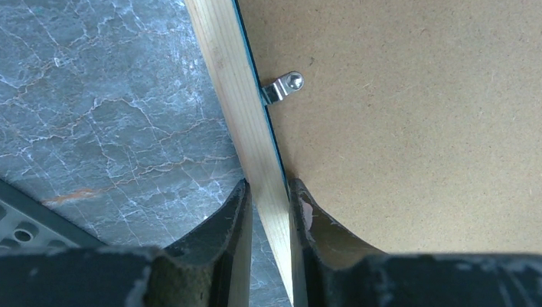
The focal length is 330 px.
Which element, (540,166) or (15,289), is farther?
(540,166)

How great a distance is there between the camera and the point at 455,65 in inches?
5.30

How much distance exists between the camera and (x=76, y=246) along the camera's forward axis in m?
0.169

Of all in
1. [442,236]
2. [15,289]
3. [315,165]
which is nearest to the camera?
[15,289]

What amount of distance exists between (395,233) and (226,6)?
14.1 cm

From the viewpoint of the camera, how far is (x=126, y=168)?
155 millimetres

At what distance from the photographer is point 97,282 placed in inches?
1.28

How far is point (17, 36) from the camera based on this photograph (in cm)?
12.3

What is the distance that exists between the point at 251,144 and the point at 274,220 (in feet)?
0.158

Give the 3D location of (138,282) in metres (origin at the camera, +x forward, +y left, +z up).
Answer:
(0.032, 0.013, -0.013)

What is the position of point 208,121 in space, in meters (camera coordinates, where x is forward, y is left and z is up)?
(0.144, 0.027, 0.014)

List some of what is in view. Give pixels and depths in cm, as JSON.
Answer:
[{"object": "metal clip", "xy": [282, 88], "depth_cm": 13.4}]

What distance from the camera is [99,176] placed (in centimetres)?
15.6

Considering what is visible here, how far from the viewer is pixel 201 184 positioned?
161mm

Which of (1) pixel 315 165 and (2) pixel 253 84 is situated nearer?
(2) pixel 253 84

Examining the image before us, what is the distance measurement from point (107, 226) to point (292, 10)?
13.9cm

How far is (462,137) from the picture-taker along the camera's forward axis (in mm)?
151

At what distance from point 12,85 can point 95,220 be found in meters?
0.074
